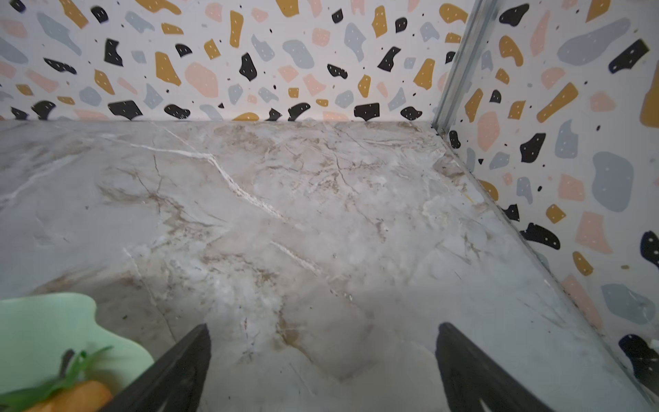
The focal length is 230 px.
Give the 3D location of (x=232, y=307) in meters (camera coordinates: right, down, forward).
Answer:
(-0.084, 0.090, 0.213)

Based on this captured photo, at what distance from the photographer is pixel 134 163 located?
1.159 ft

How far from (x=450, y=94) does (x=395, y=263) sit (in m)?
0.389

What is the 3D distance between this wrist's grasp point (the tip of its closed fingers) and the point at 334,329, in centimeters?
12.2

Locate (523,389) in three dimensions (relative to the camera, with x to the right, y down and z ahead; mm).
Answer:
(54, 47, 62)

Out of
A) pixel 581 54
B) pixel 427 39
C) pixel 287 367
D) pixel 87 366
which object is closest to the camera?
pixel 87 366

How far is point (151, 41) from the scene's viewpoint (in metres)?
0.399

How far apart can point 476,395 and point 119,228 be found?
349 millimetres

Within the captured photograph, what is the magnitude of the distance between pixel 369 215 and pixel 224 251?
17.7 cm

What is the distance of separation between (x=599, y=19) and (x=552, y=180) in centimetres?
17.0

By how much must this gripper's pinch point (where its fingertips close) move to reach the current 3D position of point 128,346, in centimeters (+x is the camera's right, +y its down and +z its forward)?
(-11.3, 2.8, 4.1)

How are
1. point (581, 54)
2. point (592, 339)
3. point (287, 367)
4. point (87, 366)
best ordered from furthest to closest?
point (581, 54), point (592, 339), point (287, 367), point (87, 366)

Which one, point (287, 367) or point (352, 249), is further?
point (352, 249)

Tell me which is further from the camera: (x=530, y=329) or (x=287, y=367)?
(x=530, y=329)

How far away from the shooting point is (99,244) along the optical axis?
25.4 centimetres

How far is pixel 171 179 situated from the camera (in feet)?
1.089

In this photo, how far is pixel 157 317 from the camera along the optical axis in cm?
20.4

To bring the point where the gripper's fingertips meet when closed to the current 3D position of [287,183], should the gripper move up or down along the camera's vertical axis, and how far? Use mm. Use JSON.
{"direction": "up", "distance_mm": 76}

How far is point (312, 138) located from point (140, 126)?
12.57 inches

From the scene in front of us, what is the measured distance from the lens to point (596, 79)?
0.260 metres

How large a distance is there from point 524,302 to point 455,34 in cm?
42.7

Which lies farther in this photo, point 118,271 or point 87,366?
point 118,271

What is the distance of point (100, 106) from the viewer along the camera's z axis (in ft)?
1.515

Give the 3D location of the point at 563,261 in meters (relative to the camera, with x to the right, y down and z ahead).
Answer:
(0.303, 0.069, 0.292)

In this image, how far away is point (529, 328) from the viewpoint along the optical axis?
210mm

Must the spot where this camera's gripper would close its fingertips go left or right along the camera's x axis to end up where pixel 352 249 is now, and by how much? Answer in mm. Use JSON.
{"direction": "right", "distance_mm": 34}

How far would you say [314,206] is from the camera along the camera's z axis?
1.003ft
